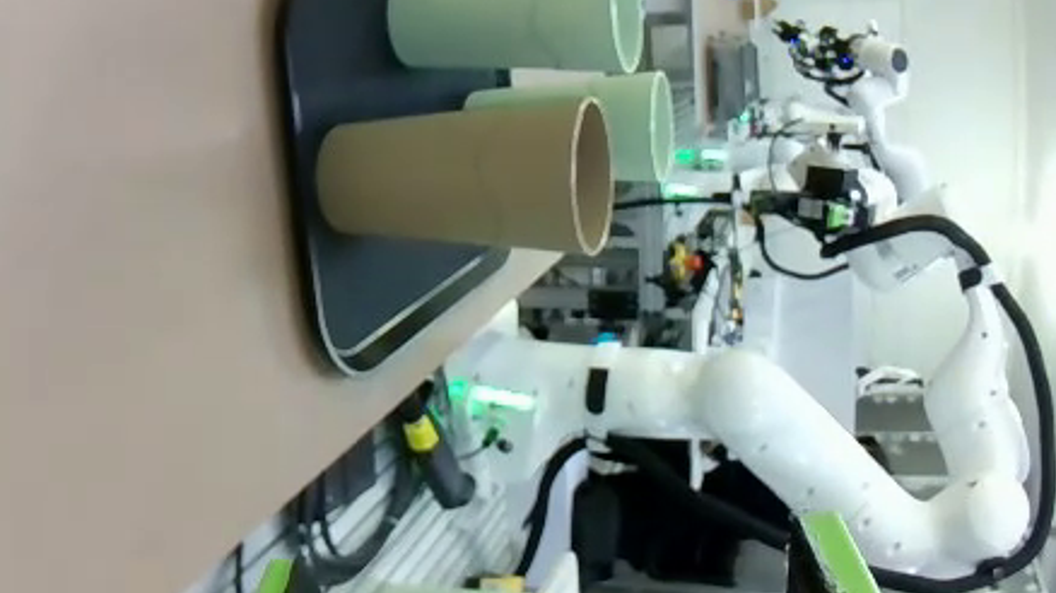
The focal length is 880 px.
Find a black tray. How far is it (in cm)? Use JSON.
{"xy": [370, 307], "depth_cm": 56.8}
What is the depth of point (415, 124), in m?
0.489
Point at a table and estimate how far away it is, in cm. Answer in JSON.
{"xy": [30, 357], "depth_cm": 30.9}
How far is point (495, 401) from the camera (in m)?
1.046
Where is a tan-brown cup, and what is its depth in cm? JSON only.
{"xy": [464, 174], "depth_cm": 46.2}
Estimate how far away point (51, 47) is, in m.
0.317
